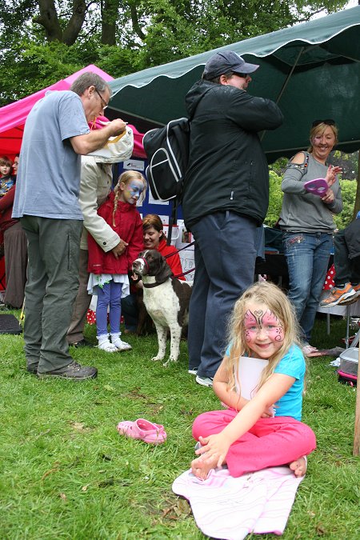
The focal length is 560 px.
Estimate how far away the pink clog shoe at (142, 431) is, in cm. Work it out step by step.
Opposite edges: (118, 423), (166, 438)
Actual size parallel to the image plane ~ 26.1 cm
Size in the image = sqrt((166 - 118)**2 + (438 - 423)**2) = 50 px
Distance = focal length * actual size / size in the image = 560 * 26.1 / 50 = 292.3 cm
